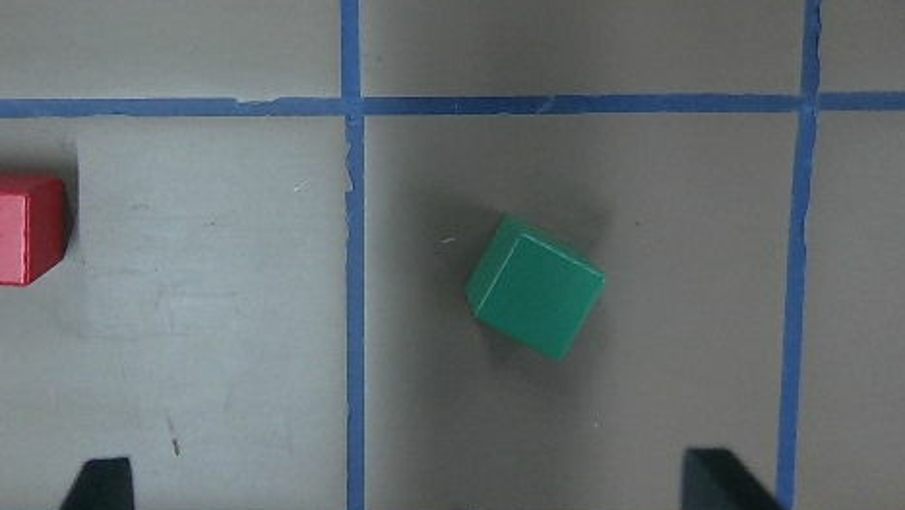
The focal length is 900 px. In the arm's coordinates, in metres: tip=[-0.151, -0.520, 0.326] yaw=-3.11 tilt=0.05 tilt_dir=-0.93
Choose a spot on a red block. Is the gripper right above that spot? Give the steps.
Red block: at (0, 223)
Where the gripper would land: (375, 210)
Gap right in the picture ≈ -0.188 m
Gap up in the picture ≈ 0.004 m
Picture right, in the arm's axes = (cos(yaw), sin(yaw)) = (cos(-3.11), sin(-3.11)) = (-1.000, -0.032)
Picture up, in the arm's axes = (-sin(yaw), cos(yaw)) = (0.032, -1.000)
Move = gap right * picture right + gap up * picture up = -0.188 * (-1.000, -0.032) + 0.004 * (0.032, -1.000) = (0.188, 0.002) m
Target = tip + move = (-0.151, -0.520) + (0.188, 0.002) = (0.037, -0.518) m
Distance to move = sqrt(0.188^2 + 0.002^2) = 0.188 m
Lined up (within 0.02 m)? 0.188 >= 0.02, so no
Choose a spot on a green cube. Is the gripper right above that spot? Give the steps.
Green cube: at (533, 291)
Where the gripper would land: (375, 210)
Gap right in the picture ≈ 0.076 m
Gap up in the picture ≈ -0.034 m
Picture right, in the arm's axes = (cos(yaw), sin(yaw)) = (cos(-3.11), sin(-3.11)) = (-1.000, -0.032)
Picture up, in the arm's axes = (-sin(yaw), cos(yaw)) = (0.032, -1.000)
Move = gap right * picture right + gap up * picture up = 0.076 * (-1.000, -0.032) + (-0.034) * (0.032, -1.000) = (-0.077, 0.032) m
Target = tip + move = (-0.151, -0.520) + (-0.077, 0.032) = (-0.228, -0.488) m
Distance to move = sqrt((-0.077)^2 + 0.032^2) = 0.083 m
Lined up (within 0.02 m)? 0.083 >= 0.02, so no
